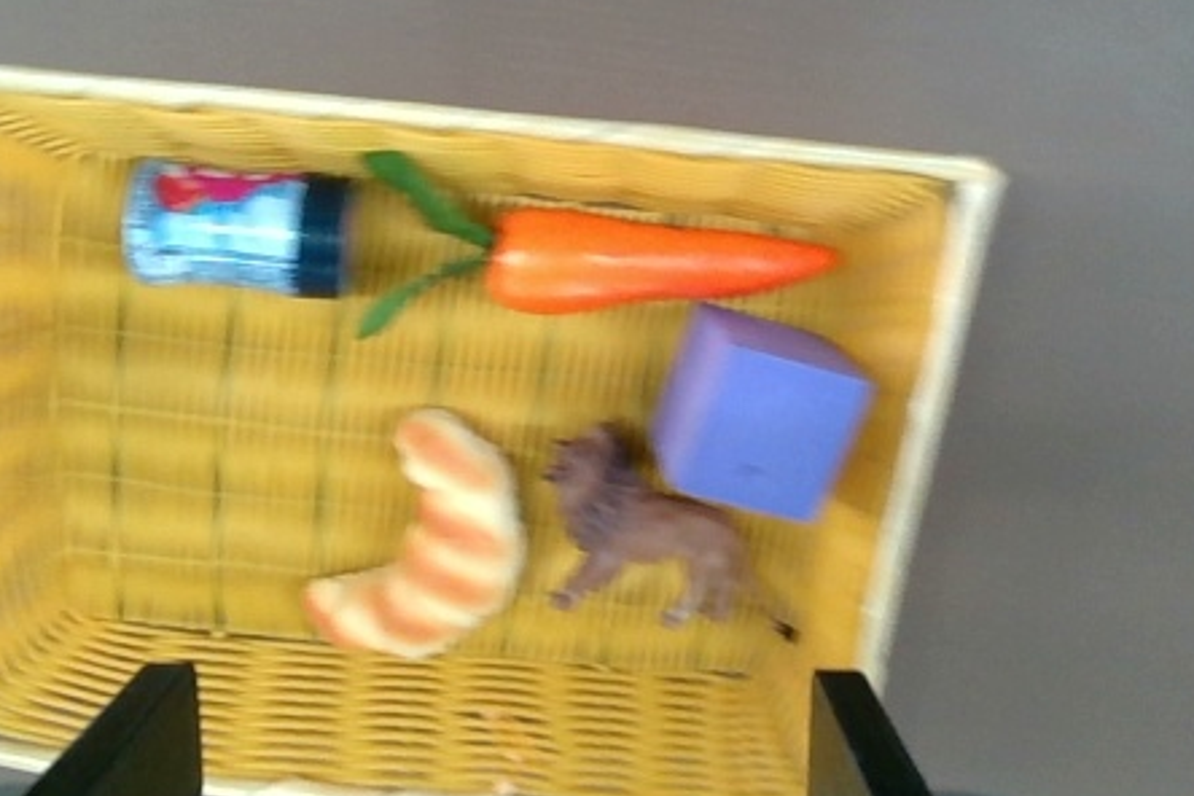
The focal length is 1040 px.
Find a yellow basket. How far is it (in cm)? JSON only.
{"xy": [138, 463], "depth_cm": 45.3}
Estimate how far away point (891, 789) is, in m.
0.12
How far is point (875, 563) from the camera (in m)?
0.41
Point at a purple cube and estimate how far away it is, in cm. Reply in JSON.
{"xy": [759, 415], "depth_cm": 39.5}
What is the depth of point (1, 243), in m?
0.40
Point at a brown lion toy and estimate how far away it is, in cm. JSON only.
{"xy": [622, 523], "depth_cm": 43.6}
